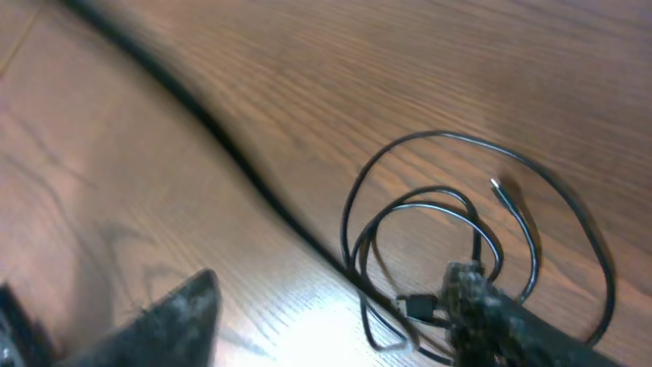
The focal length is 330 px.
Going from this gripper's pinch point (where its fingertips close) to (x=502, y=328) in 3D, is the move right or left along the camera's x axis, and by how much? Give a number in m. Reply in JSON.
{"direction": "right", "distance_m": 0.035}

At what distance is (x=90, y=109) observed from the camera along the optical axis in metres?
0.508

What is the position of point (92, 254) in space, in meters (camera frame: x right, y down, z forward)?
(-0.305, 0.096, 0.433)

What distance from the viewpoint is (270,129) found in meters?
0.369

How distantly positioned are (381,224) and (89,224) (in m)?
0.402

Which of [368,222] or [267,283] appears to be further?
[267,283]

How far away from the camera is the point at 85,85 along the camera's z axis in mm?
529

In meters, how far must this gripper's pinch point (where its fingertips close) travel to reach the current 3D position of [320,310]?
0.222

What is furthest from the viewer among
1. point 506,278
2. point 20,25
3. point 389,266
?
point 20,25

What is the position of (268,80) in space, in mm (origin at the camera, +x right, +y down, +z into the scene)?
(-64, -120, 388)

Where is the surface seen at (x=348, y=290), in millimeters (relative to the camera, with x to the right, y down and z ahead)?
(23, 97, 295)

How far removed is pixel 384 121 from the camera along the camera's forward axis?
1.054 feet

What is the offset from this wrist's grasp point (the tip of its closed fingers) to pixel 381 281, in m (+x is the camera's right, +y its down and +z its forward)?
(0.051, 0.052, 0.192)

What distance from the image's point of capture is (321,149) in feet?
1.114

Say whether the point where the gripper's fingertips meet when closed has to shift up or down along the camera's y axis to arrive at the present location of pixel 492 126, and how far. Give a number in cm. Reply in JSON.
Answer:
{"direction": "up", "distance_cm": 8.2}

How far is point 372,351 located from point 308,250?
104 mm

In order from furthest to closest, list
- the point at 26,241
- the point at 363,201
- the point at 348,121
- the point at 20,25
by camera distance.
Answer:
1. the point at 20,25
2. the point at 26,241
3. the point at 348,121
4. the point at 363,201

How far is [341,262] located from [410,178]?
0.323 feet

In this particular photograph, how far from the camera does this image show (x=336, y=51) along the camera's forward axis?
1.186 ft

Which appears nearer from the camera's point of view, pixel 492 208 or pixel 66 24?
pixel 492 208

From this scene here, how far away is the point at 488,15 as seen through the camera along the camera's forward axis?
307 mm

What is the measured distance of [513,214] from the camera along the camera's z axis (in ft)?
0.850

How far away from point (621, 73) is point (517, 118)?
0.079 metres

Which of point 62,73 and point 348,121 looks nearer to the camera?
point 348,121

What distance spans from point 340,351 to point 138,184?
1.077 feet

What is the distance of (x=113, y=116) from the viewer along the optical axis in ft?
1.581

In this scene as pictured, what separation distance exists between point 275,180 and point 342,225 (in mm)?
91
